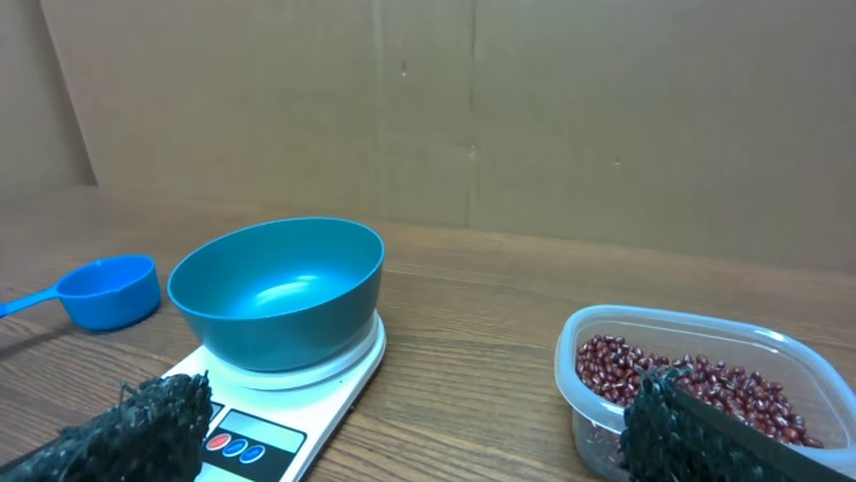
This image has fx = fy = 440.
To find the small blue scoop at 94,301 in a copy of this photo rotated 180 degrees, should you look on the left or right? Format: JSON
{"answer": "right"}
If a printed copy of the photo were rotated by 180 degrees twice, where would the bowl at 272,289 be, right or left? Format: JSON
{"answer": "left"}
